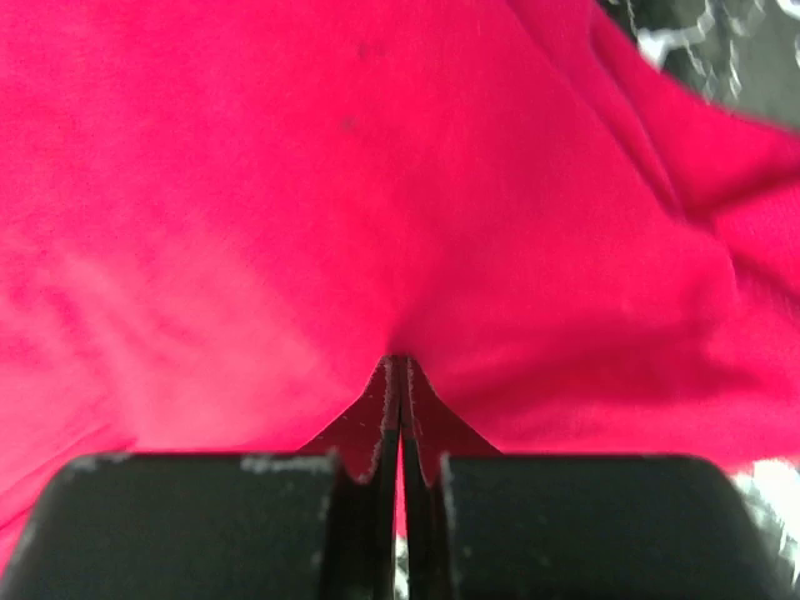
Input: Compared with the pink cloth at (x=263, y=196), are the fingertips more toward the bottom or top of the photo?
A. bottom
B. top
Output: A
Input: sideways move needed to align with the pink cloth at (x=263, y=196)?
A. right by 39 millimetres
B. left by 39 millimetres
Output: B
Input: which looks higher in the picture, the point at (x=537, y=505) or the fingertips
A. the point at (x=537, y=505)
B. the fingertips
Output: B
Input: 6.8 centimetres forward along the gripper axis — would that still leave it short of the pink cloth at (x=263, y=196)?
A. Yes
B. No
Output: B
